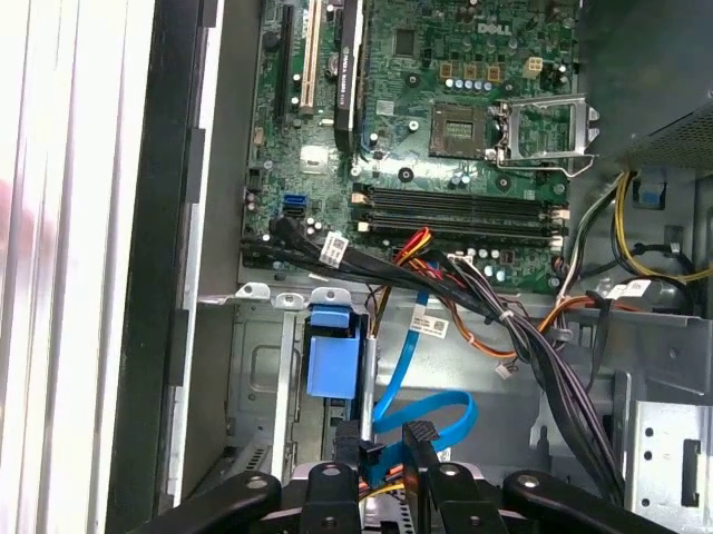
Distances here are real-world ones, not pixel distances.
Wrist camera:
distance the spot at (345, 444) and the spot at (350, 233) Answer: roughly 21.5 cm
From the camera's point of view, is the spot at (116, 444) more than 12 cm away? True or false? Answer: true
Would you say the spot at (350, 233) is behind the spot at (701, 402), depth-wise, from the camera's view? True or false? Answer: true
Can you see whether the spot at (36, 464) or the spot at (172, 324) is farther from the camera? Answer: the spot at (36, 464)
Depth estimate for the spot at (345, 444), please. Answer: roughly 13.8 cm
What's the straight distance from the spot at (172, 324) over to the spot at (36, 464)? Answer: roughly 28.0 cm
